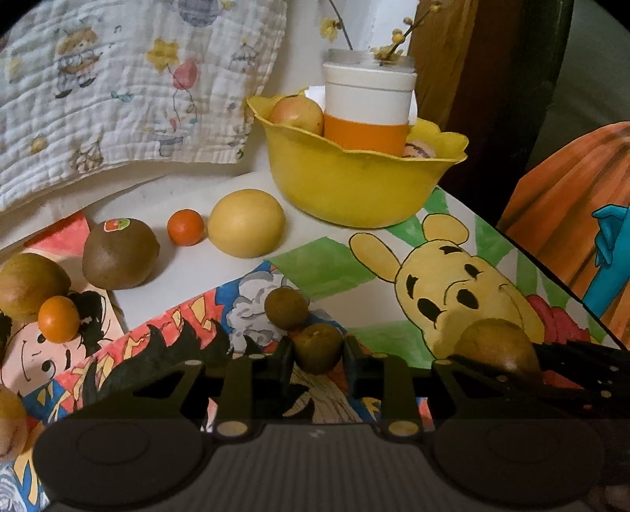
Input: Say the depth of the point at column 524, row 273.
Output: About 27.4 centimetres
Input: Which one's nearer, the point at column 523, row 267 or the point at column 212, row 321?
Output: The point at column 212, row 321
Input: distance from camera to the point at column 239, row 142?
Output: About 28.3 centimetres
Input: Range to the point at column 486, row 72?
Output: About 29.0 centimetres
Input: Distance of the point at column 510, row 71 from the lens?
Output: About 33.2 centimetres
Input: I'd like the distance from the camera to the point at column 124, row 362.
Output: About 15.2 centimetres
